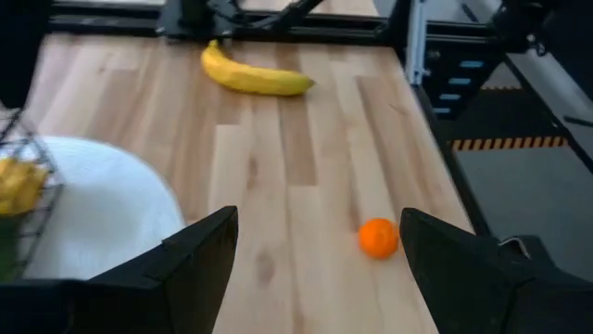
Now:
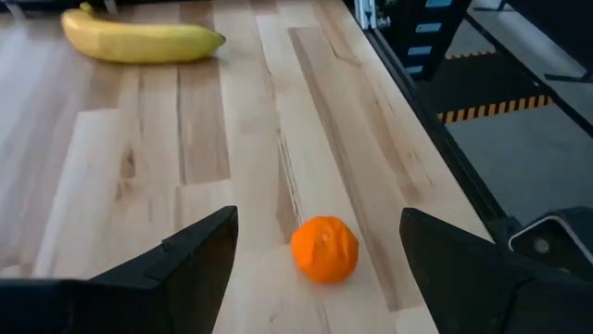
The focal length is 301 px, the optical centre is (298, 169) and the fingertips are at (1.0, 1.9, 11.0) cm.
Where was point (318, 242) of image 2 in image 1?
[378, 234]
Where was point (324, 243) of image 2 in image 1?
[382, 235]
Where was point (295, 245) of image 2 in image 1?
[362, 234]
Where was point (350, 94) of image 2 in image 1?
[397, 136]
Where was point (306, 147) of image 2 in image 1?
[367, 170]
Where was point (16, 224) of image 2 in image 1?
[191, 195]
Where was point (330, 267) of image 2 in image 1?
[383, 251]
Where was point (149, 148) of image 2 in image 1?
[264, 156]
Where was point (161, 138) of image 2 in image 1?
[272, 151]
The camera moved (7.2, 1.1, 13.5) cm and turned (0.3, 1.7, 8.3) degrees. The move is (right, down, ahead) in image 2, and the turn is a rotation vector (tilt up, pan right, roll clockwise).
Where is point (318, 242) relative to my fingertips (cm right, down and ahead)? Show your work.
In image 1: (378, 234)
Lens distortion: small
Without the rotation = (378, 234) rotated by (-0.3, -1.7, -8.3) degrees = (377, 224)
Disparity in x = 377 - 318 = 59 px
Pixels from centre = 377 - 298 = 79 px
Depth = (focal length * move right - pixels from centre * move ahead) / disparity = (301 * 7.2 - 79 * 13.5) / 59 = (2167.2 - 1066.5) / 59 = 1100.7 / 59 = 18.7 cm
Right of the camera = (x - centre x) * depth / focal length = (318 - 298) * 18.7 / 301 = 1.2 cm
Down from the camera = (y - centre y) * depth / focal length = (242 - 169) * 18.7 / 301 = 4.5 cm
From the fingertips = (right, down, depth) - fingertips = (1.2, 4.5, 18.7) - (1.0, 1.9, 11.0) = (0.2, 2.6, 7.7) cm
Between the fingers? no
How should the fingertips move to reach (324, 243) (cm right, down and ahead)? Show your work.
In image 1: (382, 235)
Lens distortion: small
Without the rotation = (382, 235) rotated by (-0.3, -1.7, -8.3) degrees = (381, 224)
Disparity in x = 381 - 324 = 57 px
Pixels from centre = 381 - 298 = 83 px
Depth = (focal length * move right - pixels from centre * move ahead) / disparity = (301 * 7.2 - 83 * 13.5) / 57 = (2167.2 - 1120.5) / 57 = 1046.7 / 57 = 18.4 cm
Right of the camera = (x - centre x) * depth / focal length = (324 - 298) * 18.4 / 301 = 1.6 cm
Down from the camera = (y - centre y) * depth / focal length = (243 - 169) * 18.4 / 301 = 4.5 cm
From the fingertips = (right, down, depth) - fingertips = (1.6, 4.5, 18.4) - (1.0, 1.9, 11.0) = (0.6, 2.6, 7.4) cm
Between the fingers? no
